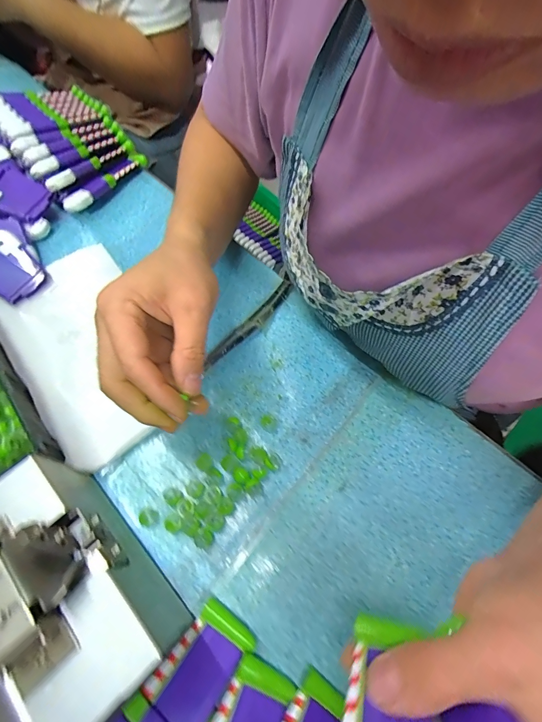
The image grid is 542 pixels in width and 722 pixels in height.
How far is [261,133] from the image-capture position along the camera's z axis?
277 mm

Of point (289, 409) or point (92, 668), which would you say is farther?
point (289, 409)

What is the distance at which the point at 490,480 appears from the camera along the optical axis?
26.3 cm

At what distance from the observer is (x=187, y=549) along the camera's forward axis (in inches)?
9.18

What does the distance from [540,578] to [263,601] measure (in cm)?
15.8

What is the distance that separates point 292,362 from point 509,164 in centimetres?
19.7

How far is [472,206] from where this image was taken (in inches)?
6.55

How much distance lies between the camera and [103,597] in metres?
0.16

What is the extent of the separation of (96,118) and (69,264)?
0.22 m

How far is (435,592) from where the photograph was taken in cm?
22.8

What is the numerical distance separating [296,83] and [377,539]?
1.018ft

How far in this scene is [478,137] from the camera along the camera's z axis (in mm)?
147

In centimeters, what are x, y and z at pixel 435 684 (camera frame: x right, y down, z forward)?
(6.6, 13.0, 13.4)

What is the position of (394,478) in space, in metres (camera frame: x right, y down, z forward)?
(0.097, 0.093, 0.262)

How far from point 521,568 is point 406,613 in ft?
0.30

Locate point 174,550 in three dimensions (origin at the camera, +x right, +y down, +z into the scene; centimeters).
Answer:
(-6.8, 13.4, 23.3)

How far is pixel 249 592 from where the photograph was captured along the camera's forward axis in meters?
0.22

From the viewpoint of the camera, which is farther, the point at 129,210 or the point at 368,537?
the point at 129,210

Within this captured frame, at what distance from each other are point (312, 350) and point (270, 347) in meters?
0.04

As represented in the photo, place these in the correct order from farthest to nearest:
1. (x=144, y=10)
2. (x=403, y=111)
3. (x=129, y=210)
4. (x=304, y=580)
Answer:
1. (x=144, y=10)
2. (x=129, y=210)
3. (x=304, y=580)
4. (x=403, y=111)

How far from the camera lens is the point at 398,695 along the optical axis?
13.7cm

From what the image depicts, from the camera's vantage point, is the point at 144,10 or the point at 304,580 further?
the point at 144,10

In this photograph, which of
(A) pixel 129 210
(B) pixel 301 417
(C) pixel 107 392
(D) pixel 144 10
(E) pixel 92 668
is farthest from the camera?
(D) pixel 144 10
